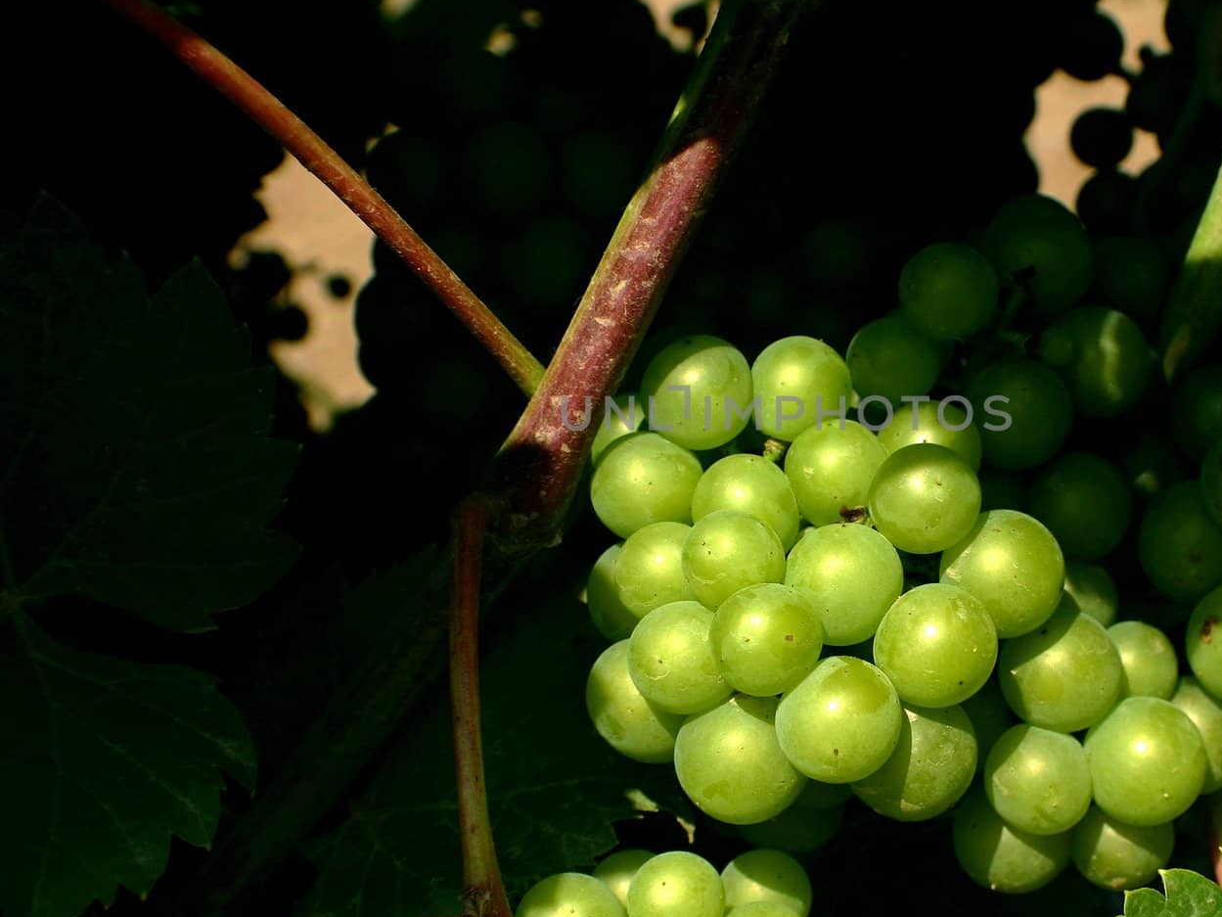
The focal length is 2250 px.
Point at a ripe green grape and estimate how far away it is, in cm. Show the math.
Location: (1062, 672)
Opposite edges: (1014, 710), (1108, 635)
Apparent size = √((1108 − 1014)² + (710 − 635)²) = 120 px
True size ≈ 1.4 cm
Distance = focal length × true size / apparent size = 2250 × 1.4 / 120 = 26.2 cm
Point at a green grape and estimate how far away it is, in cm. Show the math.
Location: (1009, 570)
Opposite edges: (973, 527), (1048, 618)
Apparent size = √((1048 − 973)² + (618 − 527)²) = 118 px
True size ≈ 1.4 cm
Distance = focal length × true size / apparent size = 2250 × 1.4 / 118 = 26.7 cm
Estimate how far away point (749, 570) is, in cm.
25.8
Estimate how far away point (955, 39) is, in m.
0.30
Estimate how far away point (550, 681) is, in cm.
28.6
